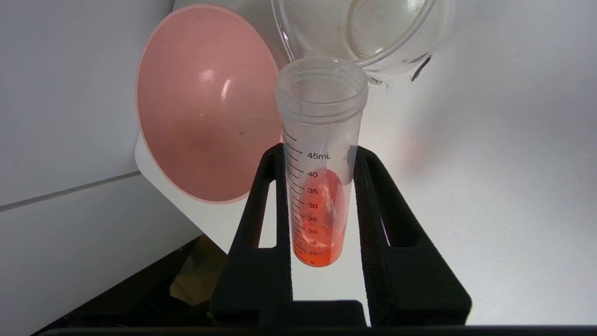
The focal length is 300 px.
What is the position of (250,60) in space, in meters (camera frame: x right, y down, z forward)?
(-0.040, -0.095, 0.271)

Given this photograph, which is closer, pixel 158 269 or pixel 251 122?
pixel 251 122

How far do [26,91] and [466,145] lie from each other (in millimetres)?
358

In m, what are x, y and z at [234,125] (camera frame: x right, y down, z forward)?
(-0.061, -0.040, 0.301)

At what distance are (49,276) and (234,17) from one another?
474mm

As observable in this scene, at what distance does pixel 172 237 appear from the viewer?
754 millimetres

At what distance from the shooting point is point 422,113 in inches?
9.09

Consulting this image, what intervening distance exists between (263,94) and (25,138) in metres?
0.221

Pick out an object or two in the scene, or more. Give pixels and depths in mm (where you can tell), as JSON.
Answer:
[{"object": "tube", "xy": [320, 163], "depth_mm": 110}, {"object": "beaker", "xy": [363, 33]}]

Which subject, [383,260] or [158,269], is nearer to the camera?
[383,260]

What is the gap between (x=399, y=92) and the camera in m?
0.235

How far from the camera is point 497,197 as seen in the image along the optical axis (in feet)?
0.721

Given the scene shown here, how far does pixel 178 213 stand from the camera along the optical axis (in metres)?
0.670

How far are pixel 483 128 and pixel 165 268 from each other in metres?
1.014

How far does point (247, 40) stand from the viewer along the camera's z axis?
247mm

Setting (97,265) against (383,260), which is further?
(97,265)

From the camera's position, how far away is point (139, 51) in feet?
1.033

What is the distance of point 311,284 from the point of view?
0.317m
